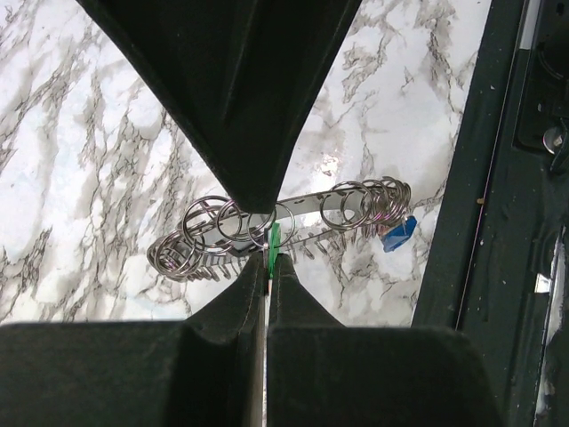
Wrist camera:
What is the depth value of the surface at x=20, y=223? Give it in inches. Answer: Maybe 15.0 inches.
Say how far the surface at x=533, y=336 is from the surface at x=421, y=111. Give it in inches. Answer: That's roughly 8.7 inches.
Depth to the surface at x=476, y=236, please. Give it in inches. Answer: Roughly 12.1 inches from the viewpoint.
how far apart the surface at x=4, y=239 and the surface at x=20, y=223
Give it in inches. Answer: Roughly 0.9 inches in a straight line.
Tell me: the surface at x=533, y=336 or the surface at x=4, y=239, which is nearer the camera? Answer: Should be the surface at x=533, y=336.
